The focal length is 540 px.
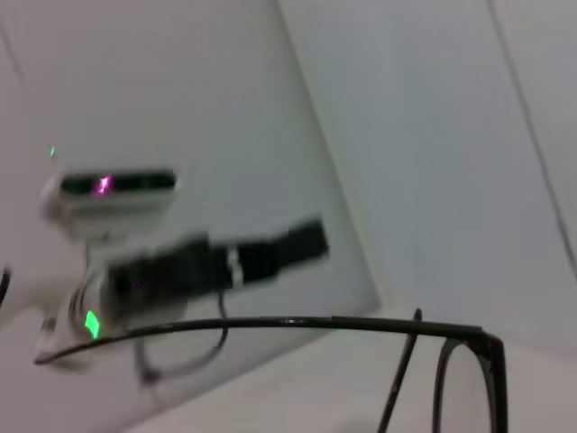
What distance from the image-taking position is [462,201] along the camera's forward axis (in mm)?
598

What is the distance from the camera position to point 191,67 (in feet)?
2.562

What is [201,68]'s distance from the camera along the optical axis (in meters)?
0.786

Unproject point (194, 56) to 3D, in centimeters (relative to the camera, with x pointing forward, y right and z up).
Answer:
(78.3, -14.3, 23.1)

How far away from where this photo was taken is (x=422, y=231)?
68.4 centimetres

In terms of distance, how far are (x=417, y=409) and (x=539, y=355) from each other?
139 mm

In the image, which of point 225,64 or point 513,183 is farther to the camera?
point 225,64

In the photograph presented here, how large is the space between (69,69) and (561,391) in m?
0.681

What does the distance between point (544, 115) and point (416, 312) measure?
35.6cm

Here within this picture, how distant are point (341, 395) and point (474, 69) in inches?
14.53

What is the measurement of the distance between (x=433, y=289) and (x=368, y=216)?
0.144m

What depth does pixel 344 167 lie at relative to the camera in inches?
31.54

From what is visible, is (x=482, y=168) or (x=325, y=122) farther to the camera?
(x=325, y=122)

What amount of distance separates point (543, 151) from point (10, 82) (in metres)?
0.630

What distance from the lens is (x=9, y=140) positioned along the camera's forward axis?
70.5 cm

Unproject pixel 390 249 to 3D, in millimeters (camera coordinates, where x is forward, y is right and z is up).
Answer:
(763, 135, -44)

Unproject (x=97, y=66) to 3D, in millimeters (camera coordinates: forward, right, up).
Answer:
(738, -264, 203)

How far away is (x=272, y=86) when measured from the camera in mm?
820

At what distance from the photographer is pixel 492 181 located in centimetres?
54.9

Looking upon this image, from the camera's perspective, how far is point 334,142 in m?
0.808
